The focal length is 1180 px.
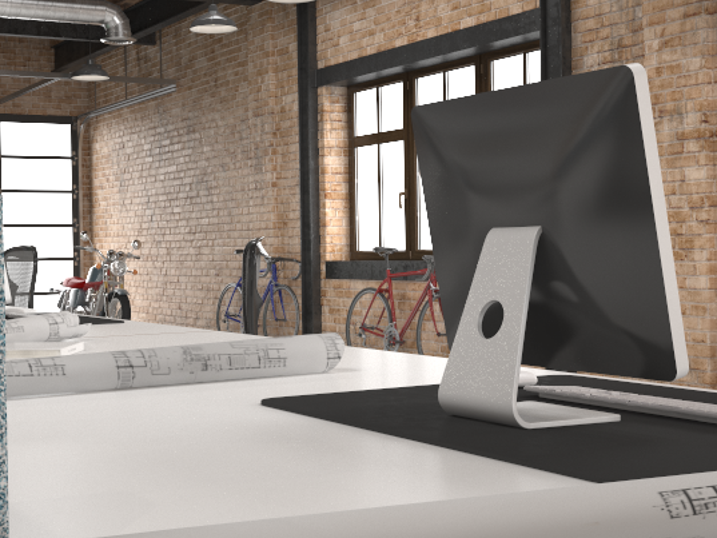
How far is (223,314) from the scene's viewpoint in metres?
13.0

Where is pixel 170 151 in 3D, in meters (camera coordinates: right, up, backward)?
(-2.27, 1.42, -14.11)

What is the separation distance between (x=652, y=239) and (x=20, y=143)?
15.4 metres

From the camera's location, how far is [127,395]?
82.5 inches

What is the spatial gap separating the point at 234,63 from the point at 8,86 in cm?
475

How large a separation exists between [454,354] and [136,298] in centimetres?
1367

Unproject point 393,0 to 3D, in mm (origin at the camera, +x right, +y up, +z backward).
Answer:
(290, 2291, -10146)

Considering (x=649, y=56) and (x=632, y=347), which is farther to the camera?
(x=649, y=56)

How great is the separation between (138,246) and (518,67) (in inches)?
228

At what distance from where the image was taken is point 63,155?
16327 millimetres

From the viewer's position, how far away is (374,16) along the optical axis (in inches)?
409

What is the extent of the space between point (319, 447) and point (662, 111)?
6.49m

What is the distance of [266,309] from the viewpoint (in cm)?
1168

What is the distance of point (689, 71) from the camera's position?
7433 millimetres

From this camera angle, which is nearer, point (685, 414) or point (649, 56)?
point (685, 414)

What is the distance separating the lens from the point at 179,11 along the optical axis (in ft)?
41.5

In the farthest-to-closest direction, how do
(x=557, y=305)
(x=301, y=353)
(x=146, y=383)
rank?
(x=301, y=353) → (x=146, y=383) → (x=557, y=305)

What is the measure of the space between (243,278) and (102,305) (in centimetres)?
841

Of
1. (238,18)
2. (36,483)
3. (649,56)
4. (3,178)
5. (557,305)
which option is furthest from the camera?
(3,178)

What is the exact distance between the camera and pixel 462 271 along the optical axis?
1.89 m

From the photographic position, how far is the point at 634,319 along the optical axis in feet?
5.29

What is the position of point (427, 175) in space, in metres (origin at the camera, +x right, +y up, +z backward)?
(0.11, 0.15, -1.93)
